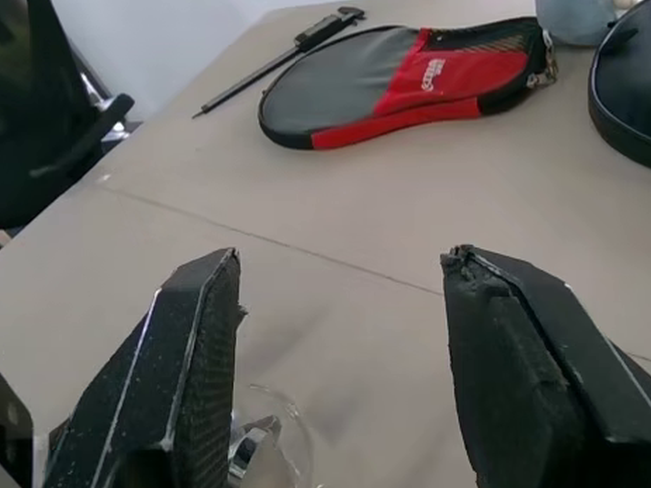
Question: How far is pixel <513, 334> from where the picture was taken? Roughly is fine.
Answer: about 7cm

Question: I'm trying to tell which is farther from the camera, pixel <166, 110> or pixel <553, 373>.
Answer: pixel <166, 110>

Question: how far away is pixel <519, 384> from the camera in this shot
Roughly is fine.
Answer: about 7cm

Question: does pixel <484, 54> exceed 83cm in distance from the camera
Reply YES or NO.
Answer: NO

Question: Is pixel <447, 90> more distant from the camera than 77cm? Reply YES or NO.
Answer: NO

